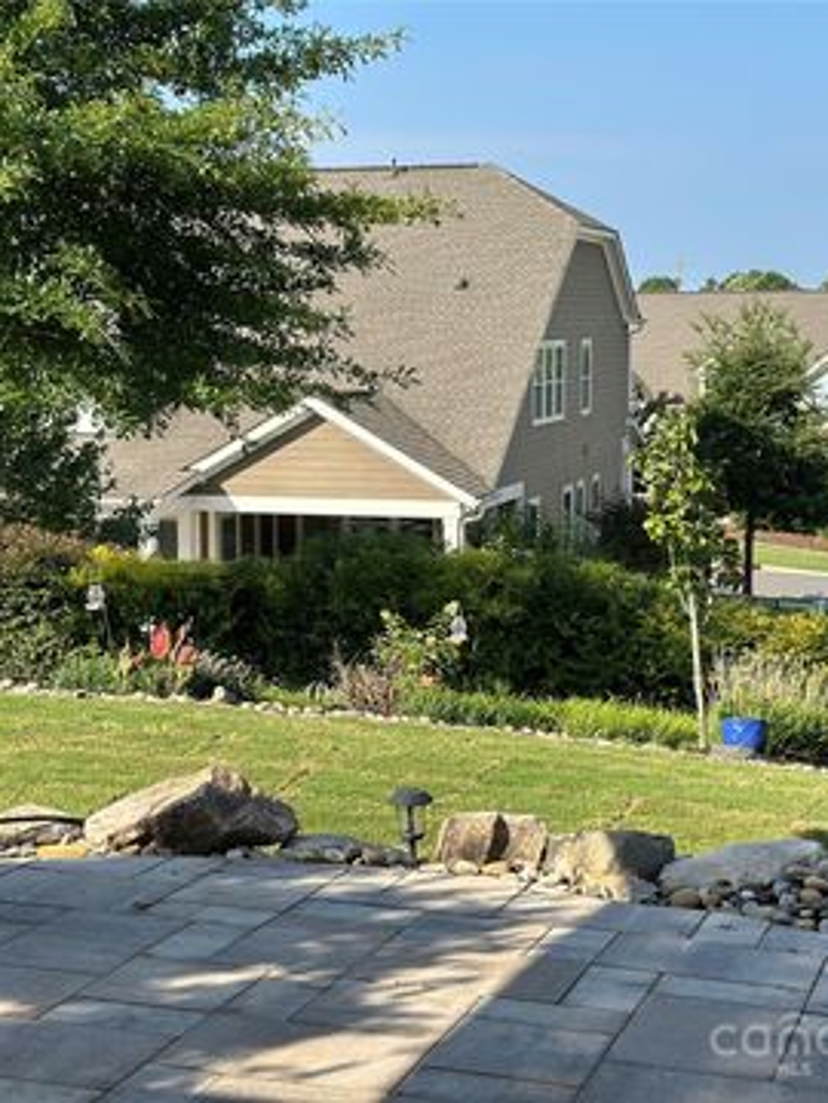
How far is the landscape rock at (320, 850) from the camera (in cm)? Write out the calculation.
Edges: (284, 845), (362, 850)
Real size ~ 33.6 cm
Size in the image = sqrt((362 - 284)**2 + (850 - 845)**2) = 78 px
Focal length ~ 1550 px
Depth = focal length * real size / size in the image = 1550 * 33.6 / 78 = 667.7 cm
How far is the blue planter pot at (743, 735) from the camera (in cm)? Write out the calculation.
Edges: (720, 735), (767, 735)
Real size ~ 36.1 cm
Size in the image = 767 - 720 = 47 px
Depth = focal length * real size / size in the image = 1550 * 36.1 / 47 = 1190.5 cm
